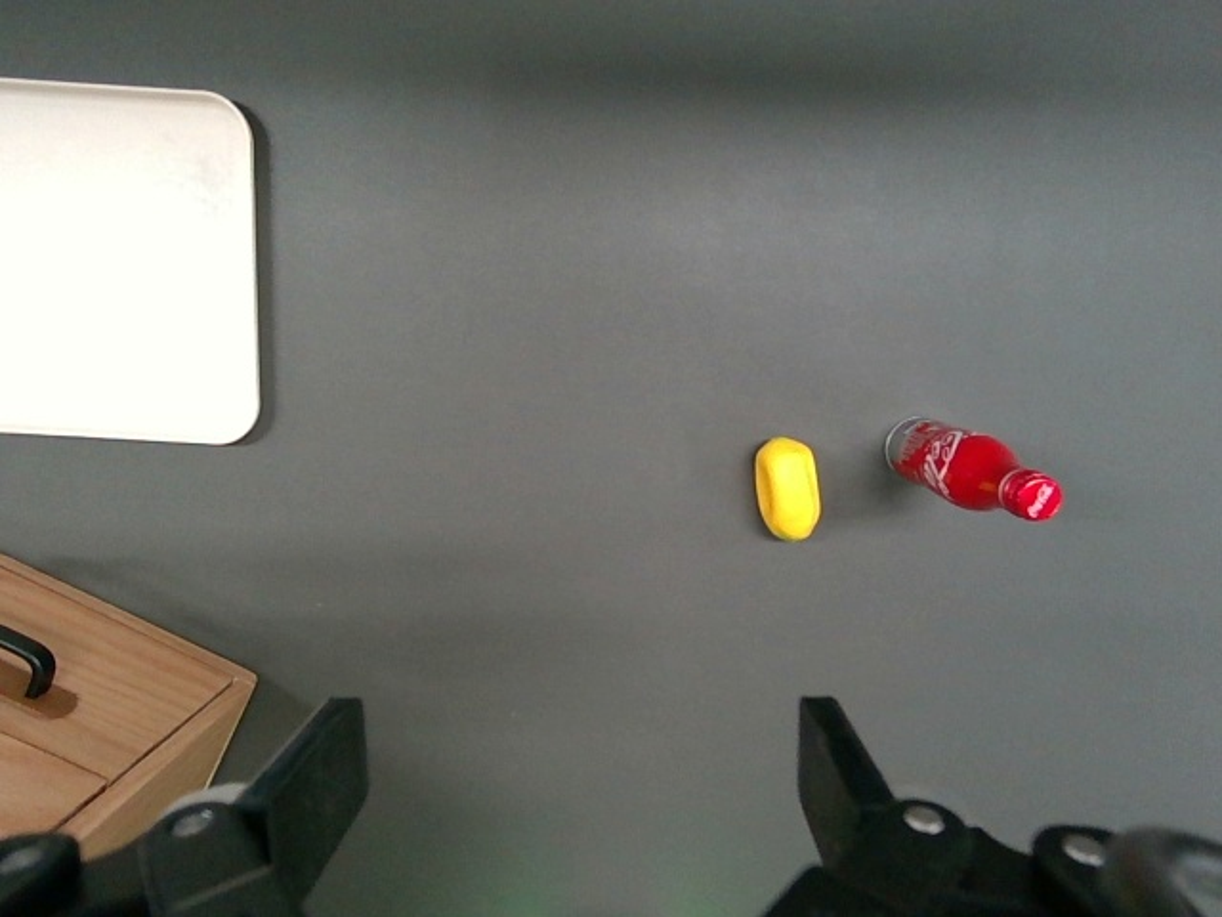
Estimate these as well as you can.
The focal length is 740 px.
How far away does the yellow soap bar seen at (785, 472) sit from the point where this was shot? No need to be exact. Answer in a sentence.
The depth is 22 in.
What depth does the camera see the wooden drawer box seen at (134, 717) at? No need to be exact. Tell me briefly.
Estimated at 20 in.
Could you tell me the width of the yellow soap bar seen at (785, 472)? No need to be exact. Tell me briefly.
Close to 2 in.
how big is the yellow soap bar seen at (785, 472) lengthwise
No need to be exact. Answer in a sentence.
It's about 3 in long.
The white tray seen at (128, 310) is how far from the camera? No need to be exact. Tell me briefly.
Roughly 22 in.
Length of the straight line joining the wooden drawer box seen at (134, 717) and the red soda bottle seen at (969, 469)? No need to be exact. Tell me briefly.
24 in
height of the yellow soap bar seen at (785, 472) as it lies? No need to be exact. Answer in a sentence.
It stands 2 in high.
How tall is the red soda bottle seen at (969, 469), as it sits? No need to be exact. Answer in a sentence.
It stands 7 in high.
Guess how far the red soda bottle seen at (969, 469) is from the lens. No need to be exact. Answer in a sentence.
Its depth is about 18 in.
